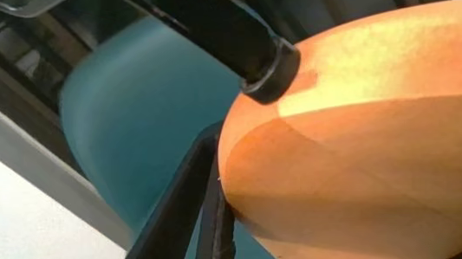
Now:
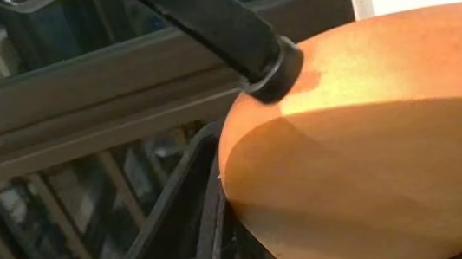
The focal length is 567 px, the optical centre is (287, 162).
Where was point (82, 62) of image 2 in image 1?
out of view
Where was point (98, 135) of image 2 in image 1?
out of view
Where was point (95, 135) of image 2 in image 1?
out of view
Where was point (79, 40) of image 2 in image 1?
out of view
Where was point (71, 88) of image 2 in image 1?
out of view
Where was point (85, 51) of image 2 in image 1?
out of view
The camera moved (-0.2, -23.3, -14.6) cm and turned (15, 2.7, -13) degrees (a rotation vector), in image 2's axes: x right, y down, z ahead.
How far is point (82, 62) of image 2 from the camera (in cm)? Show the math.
Same point in image 1: out of view, so can't triangulate
Depth by eye: about 90.2 cm
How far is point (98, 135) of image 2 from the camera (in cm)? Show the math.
Same point in image 1: out of view, so can't triangulate
Depth by eye: about 90.4 cm
